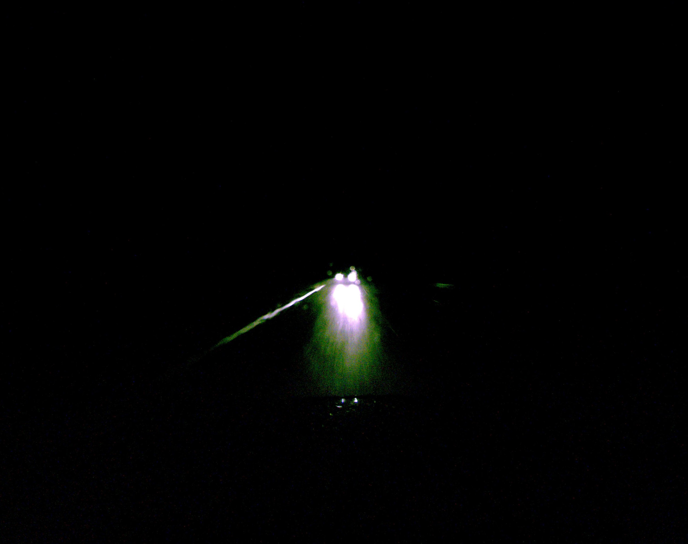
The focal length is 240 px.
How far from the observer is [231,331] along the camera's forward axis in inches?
251

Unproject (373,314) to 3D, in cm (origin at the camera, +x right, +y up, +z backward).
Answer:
(106, -151, -922)

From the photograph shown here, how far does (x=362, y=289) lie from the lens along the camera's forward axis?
20084mm

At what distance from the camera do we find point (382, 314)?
9172mm

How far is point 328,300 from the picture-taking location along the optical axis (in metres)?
13.7

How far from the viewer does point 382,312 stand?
9502 mm

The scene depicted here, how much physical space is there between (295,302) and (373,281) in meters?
19.1

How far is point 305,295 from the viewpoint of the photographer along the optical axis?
15.4 metres

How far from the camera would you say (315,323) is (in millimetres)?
7785

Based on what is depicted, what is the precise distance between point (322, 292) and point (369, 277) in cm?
2350

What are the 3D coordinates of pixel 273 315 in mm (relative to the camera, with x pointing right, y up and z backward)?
(-2691, -1542, -9032)

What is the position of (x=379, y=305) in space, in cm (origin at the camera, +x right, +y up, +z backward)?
(160, -146, -1138)

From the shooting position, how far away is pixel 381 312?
376 inches

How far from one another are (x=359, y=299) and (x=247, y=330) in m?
7.97

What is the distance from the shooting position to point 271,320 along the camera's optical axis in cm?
852

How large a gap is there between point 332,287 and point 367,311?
44.8 feet
